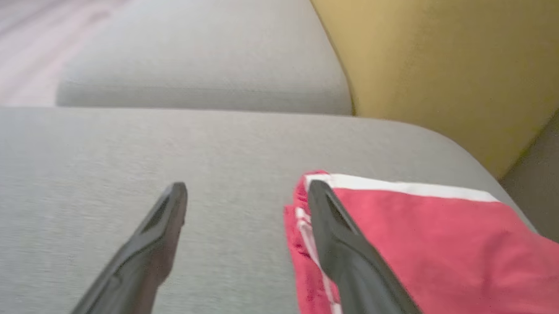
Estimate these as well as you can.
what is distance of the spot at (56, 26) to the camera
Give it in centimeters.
Depth: 153.9 centimeters.
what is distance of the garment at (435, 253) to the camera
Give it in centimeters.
Depth: 19.3 centimeters.
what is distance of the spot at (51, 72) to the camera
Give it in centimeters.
Depth: 116.3 centimeters.
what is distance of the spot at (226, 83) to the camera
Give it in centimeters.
Depth: 53.1 centimeters.
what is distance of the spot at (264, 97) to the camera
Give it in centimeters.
Depth: 54.1 centimeters.
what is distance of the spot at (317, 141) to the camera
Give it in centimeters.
Depth: 37.7 centimeters.
